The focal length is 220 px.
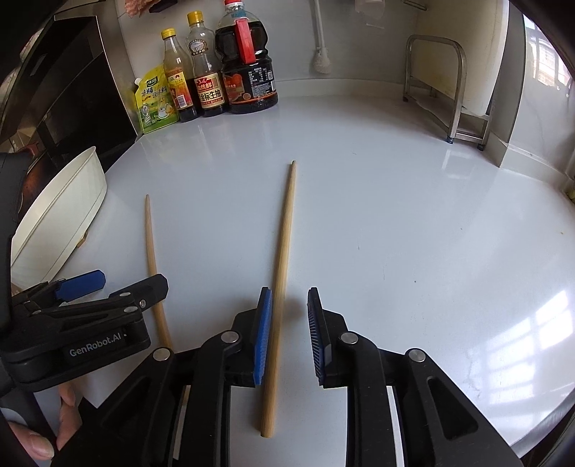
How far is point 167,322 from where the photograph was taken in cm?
13.6

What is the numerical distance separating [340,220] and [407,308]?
0.085 m

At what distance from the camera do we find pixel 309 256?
0.156 meters

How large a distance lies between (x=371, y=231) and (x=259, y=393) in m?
0.137

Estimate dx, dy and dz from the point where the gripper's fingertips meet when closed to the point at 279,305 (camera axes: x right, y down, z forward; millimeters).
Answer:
(-7, 1, 8)

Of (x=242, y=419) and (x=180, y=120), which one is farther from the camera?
(x=180, y=120)

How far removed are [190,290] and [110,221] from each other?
0.193m

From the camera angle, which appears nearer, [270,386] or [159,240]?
[270,386]

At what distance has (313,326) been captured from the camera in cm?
9.2

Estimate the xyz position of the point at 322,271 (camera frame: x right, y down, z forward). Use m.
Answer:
(0.023, 0.017, 0.148)

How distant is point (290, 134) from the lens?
28.2 cm

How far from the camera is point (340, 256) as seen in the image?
0.505 ft

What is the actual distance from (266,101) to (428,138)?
298mm

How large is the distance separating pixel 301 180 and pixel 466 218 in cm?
16.9

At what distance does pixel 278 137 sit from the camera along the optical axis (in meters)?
0.280

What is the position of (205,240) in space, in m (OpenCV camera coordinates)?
(-0.070, -0.004, 0.178)

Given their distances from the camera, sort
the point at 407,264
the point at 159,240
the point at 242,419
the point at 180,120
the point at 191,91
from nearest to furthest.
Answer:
the point at 242,419 < the point at 407,264 < the point at 159,240 < the point at 191,91 < the point at 180,120

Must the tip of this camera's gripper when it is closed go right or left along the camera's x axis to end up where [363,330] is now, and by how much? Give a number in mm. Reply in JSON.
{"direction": "right", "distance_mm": 43}

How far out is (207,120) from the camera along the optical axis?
0.392 metres

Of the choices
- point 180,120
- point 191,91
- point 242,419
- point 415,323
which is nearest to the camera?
point 242,419

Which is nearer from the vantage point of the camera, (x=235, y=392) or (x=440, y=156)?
(x=235, y=392)

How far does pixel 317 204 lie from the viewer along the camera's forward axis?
187 mm

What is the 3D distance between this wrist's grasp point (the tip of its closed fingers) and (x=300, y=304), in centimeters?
0.9

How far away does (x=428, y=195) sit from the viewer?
0.181m

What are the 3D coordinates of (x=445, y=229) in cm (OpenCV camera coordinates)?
(13.4, -1.3, 15.5)

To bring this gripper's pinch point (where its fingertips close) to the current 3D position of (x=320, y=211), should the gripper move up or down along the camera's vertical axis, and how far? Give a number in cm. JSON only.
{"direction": "up", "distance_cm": 6.5}

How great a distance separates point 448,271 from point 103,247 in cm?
34.8
